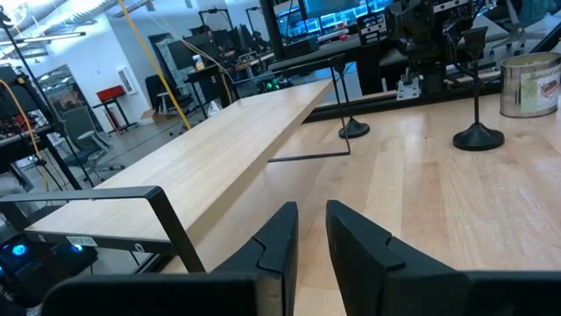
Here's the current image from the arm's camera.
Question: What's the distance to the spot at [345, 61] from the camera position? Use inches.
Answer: 41.1 in

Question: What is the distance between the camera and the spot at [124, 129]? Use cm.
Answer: 534.6 cm

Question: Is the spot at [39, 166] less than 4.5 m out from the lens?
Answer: yes

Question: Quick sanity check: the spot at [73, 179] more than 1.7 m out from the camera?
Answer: yes

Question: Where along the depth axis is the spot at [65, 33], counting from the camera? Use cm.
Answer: 471.4 cm

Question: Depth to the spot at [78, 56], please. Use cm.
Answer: 482.9 cm

